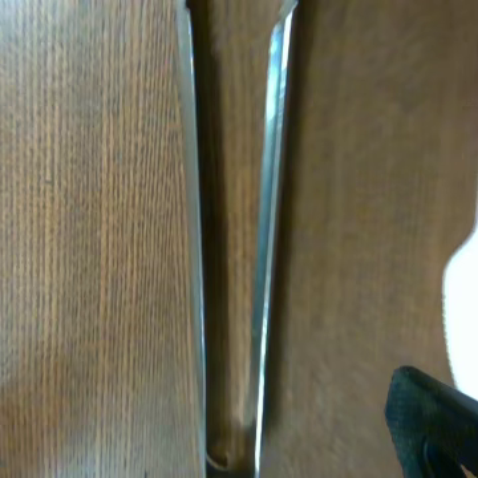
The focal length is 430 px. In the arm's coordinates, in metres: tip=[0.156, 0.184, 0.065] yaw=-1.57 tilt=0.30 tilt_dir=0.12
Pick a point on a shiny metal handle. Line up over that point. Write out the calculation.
Shiny metal handle: pixel (282, 33)
Going straight down, the gripper lands at: (192, 294)
Offset right in the picture ~ 0.031 m
Offset up in the picture ~ 0.097 m
Picture right, in the arm's axes = (cos(yaw), sin(yaw)) = (cos(-1.57), sin(-1.57)) = (0.001, -1.000)
Picture up, in the arm's axes = (-sin(yaw), cos(yaw)) = (1.000, 0.001)
Move = offset right * picture right + offset up * picture up = 0.031 * (0.001, -1.000) + 0.097 * (1.000, 0.001) = (0.097, -0.031) m
New position = tip + move = (0.156, 0.184) + (0.097, -0.031) = (0.253, 0.153) m
Distance to move = sqrt(0.097**2 + (-0.031)**2) = 0.102 m
Lined up already (within 0.02 m)? 0.102 >= 0.02, so no
